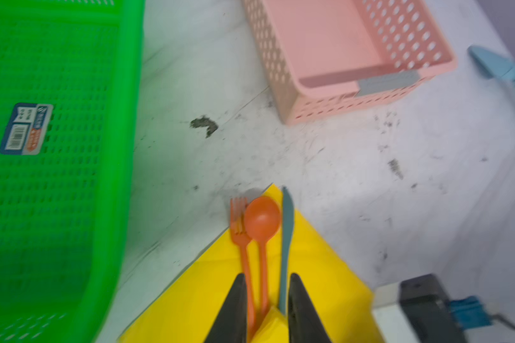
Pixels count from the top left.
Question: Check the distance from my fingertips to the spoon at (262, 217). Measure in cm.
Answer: 12.5 cm

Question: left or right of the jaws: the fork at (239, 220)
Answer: left

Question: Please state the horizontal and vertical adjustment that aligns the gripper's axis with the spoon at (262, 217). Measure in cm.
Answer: left by 0.5 cm / down by 5.6 cm

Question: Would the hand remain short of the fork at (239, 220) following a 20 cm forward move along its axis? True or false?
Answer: false

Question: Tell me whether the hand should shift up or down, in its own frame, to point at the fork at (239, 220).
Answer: down

